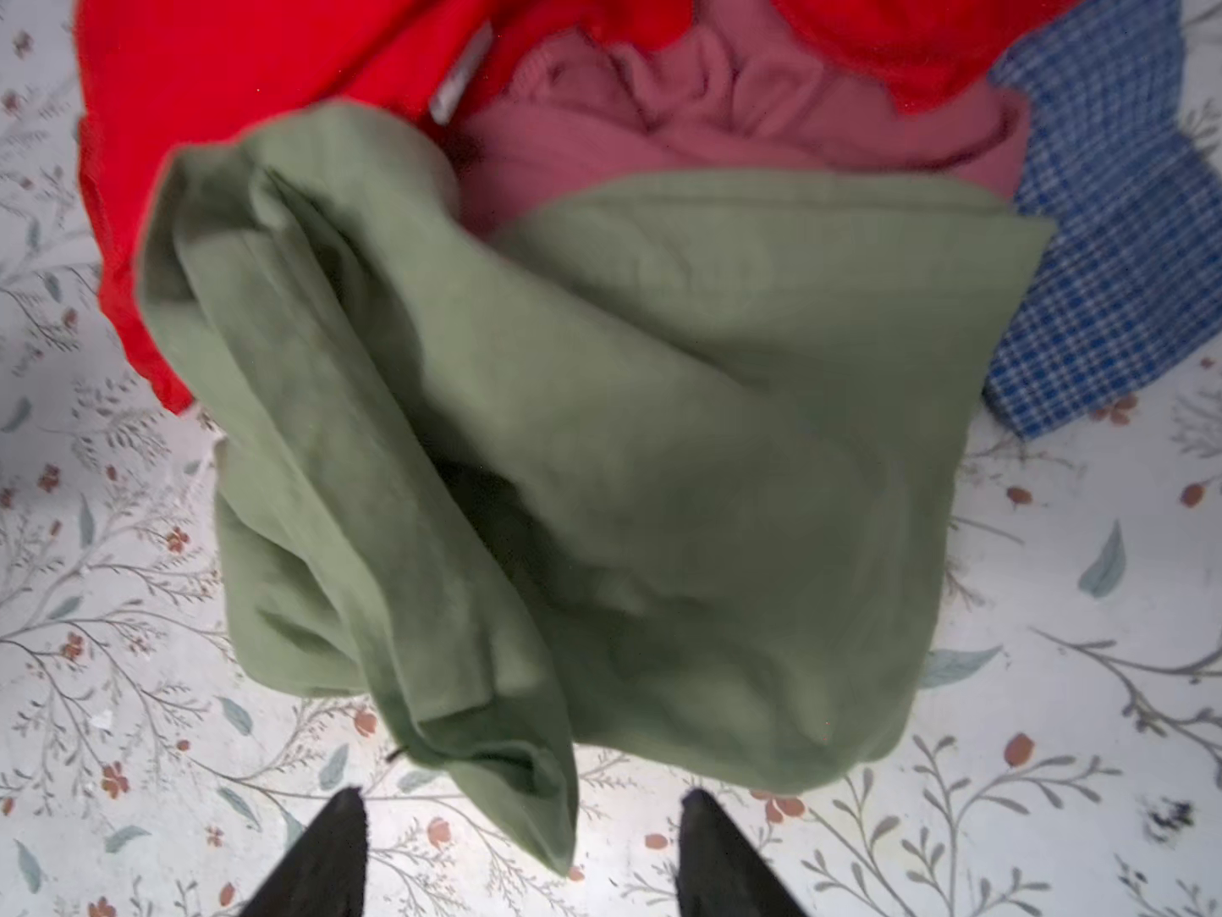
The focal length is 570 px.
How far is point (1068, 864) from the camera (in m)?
0.192
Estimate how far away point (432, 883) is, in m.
0.251
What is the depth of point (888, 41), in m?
0.152
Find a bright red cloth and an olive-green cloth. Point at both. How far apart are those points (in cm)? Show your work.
Bright red cloth: pixel (189, 69), depth ≈ 18.3 cm
Olive-green cloth: pixel (589, 453), depth ≈ 15.3 cm
Difference across the image ≈ 17.2 cm
Depth difference = 18.3 - 15.3 = 3.0 cm
Total distance = √(difference across the image² + depth difference²) = √(17.2² + 3.0²) = 17.5 cm
